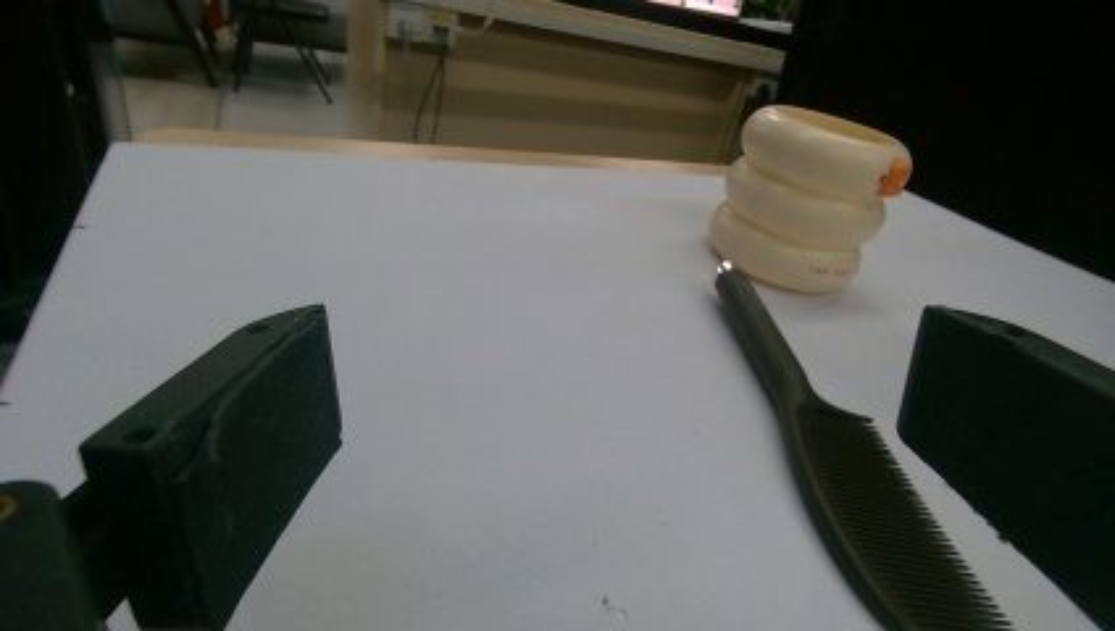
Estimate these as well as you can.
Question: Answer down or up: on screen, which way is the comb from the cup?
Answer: down

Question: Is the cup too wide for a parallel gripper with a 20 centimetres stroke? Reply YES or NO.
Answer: NO

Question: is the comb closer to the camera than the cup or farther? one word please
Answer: closer

